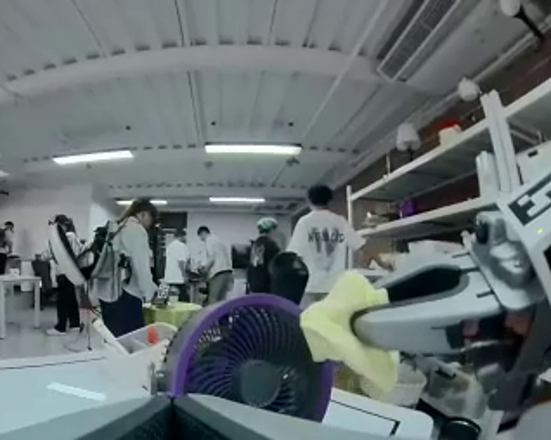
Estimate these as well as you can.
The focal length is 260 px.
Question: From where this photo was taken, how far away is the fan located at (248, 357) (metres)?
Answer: 0.22 metres.

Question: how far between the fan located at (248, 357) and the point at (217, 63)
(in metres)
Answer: 2.51 metres.

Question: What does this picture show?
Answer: A robot gripper holds a pale yellow cloth beside a purple-rimmed fan, with several people standing around in a large, bright room behind it.

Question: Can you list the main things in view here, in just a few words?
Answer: Fan, yellow cloth, robot gripper, people, tables, shelves, ceiling lights

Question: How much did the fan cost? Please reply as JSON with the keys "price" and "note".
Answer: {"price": null, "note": "The photo doesn't show what the fan cost, so I can't tell."}

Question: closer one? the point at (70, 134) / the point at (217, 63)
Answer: The point at (217, 63).

